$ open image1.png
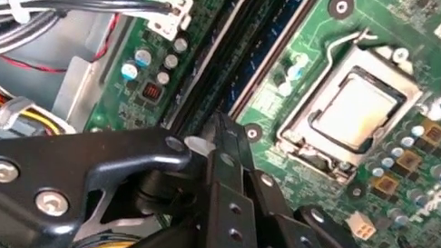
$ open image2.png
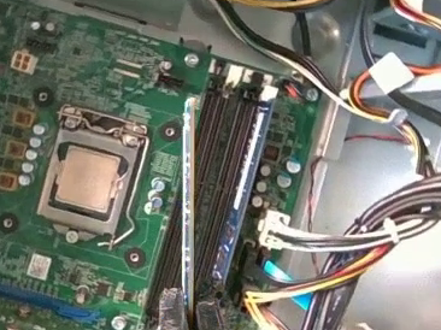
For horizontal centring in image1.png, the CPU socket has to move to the left.
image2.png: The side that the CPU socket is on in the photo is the left.
